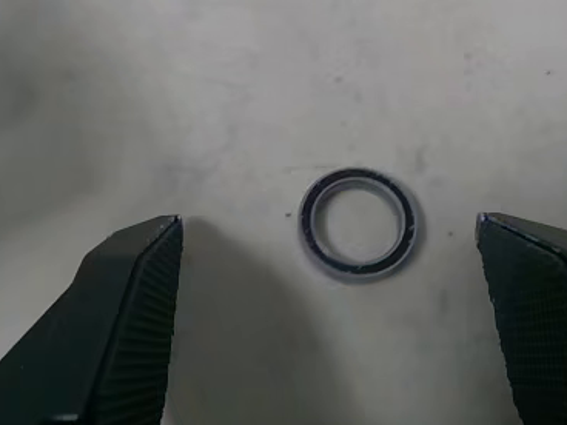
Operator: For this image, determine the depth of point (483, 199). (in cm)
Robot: 10.8 cm
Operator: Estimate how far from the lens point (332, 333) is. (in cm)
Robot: 10.1 cm
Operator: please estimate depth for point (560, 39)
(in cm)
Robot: 12.0 cm
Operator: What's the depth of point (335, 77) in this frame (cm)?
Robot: 11.8 cm
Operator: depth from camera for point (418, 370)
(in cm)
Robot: 9.8 cm
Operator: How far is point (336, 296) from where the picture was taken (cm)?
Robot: 10.2 cm
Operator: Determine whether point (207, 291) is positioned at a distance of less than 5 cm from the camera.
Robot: no
